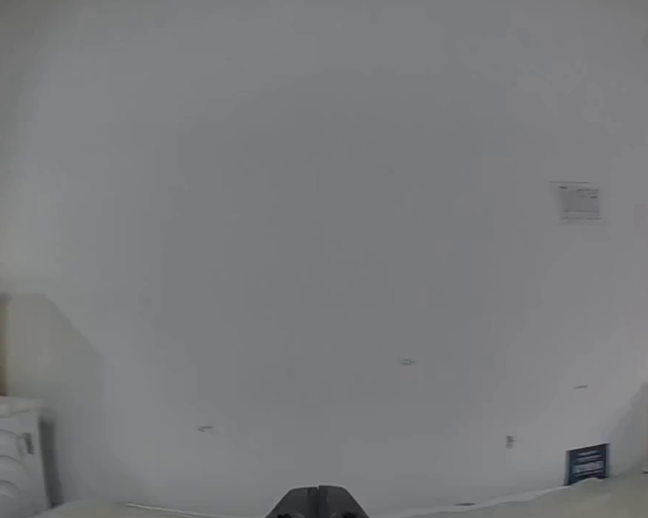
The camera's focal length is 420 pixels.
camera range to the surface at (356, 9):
150.0 centimeters.
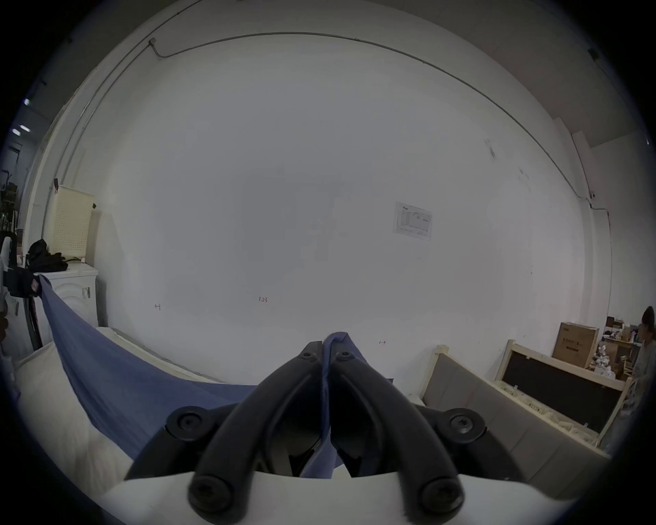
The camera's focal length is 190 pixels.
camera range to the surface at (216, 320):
83.9 centimeters.
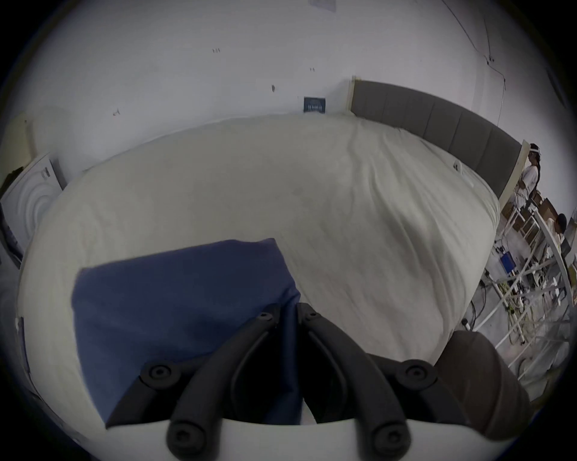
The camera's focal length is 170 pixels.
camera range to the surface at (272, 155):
35.7 centimeters.
